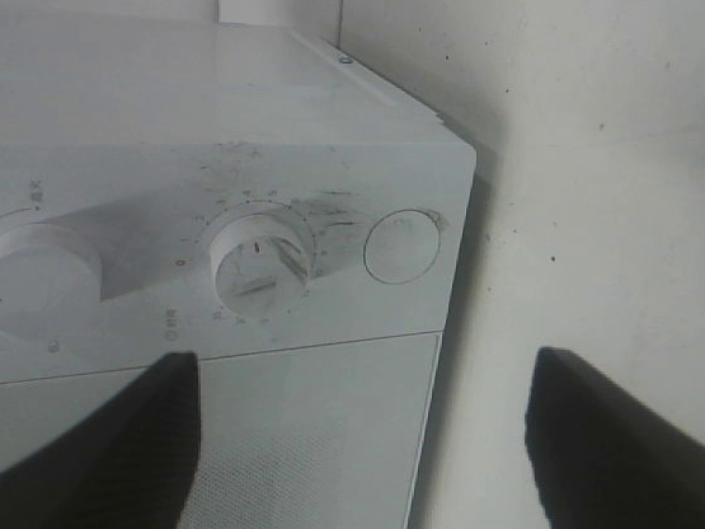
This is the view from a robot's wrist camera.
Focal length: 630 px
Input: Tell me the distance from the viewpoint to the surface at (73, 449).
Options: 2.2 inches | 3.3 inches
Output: 3.3 inches
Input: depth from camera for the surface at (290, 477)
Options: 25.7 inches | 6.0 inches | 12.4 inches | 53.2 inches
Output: 12.4 inches
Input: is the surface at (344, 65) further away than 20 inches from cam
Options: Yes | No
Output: No
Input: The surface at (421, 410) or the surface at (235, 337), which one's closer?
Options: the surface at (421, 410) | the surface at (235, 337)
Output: the surface at (235, 337)
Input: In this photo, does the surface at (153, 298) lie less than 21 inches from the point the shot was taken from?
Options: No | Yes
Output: Yes
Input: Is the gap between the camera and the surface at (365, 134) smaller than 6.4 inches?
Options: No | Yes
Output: No
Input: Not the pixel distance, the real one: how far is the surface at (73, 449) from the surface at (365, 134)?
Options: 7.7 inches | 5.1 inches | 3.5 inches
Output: 7.7 inches
